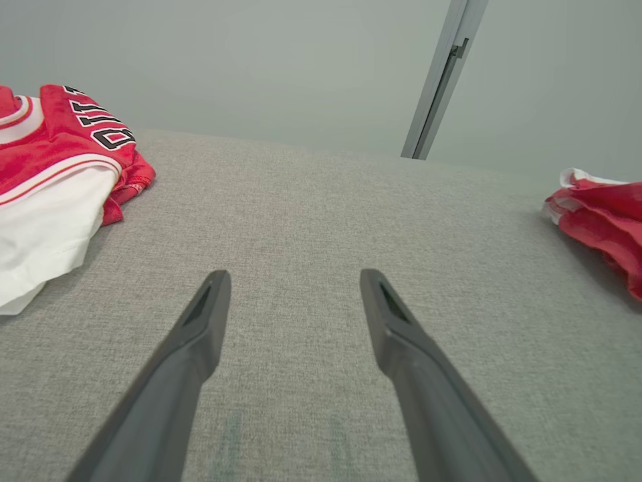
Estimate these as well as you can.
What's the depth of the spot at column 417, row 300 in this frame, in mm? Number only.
220
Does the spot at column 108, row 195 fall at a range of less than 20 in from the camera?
yes
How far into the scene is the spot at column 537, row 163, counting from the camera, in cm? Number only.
82.0
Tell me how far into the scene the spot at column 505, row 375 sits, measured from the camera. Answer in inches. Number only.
7.4
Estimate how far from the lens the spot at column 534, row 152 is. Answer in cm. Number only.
80.3
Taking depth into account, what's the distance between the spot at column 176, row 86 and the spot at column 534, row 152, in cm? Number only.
82.0
